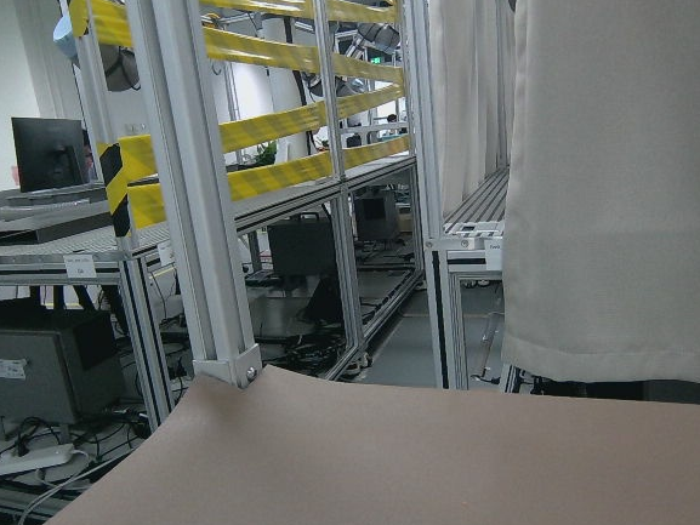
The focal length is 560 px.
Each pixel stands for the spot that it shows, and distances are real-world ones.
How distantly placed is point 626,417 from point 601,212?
59.9 cm

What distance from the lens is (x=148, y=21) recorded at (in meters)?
0.320

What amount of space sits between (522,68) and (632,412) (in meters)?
0.655

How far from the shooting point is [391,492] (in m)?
0.256

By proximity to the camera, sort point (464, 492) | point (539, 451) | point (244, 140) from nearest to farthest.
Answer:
point (464, 492), point (539, 451), point (244, 140)

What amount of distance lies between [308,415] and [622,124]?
27.13 inches

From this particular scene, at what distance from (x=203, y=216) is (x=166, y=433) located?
12.8 cm

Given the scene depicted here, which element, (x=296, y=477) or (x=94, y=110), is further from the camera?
(x=94, y=110)

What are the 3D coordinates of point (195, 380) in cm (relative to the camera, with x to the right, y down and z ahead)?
(-9.8, 7.5, 36.0)

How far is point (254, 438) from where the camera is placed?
0.313 metres

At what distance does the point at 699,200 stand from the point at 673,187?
3.9 centimetres

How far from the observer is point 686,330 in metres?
0.833

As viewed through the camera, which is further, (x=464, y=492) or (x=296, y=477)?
(x=296, y=477)

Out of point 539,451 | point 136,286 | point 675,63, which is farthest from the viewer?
point 136,286

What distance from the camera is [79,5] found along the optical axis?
106.9 centimetres

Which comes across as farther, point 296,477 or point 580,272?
point 580,272

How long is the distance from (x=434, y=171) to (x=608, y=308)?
34.3cm

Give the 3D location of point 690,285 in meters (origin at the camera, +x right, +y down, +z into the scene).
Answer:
(0.501, 0.034, 0.813)

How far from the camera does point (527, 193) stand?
0.843 m

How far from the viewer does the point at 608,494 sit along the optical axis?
238mm

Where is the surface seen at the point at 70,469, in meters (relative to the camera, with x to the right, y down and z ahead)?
(-0.808, 0.602, 1.639)

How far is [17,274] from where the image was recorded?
1.294m

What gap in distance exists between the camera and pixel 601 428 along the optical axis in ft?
0.936
